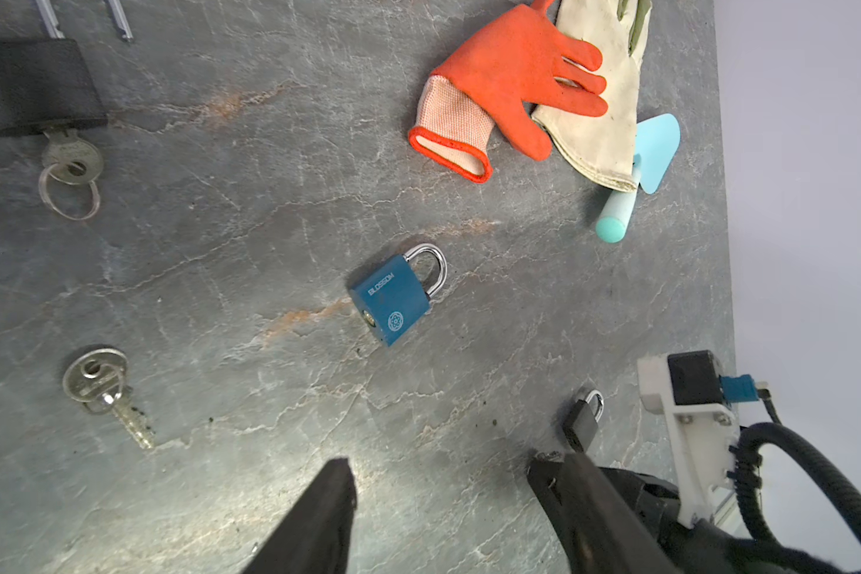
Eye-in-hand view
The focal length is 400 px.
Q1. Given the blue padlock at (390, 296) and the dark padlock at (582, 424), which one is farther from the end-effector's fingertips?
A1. the dark padlock

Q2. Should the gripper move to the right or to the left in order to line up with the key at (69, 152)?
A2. left

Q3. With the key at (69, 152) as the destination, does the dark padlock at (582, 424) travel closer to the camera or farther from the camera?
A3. closer

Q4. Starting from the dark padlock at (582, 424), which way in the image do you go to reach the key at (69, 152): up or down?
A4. up

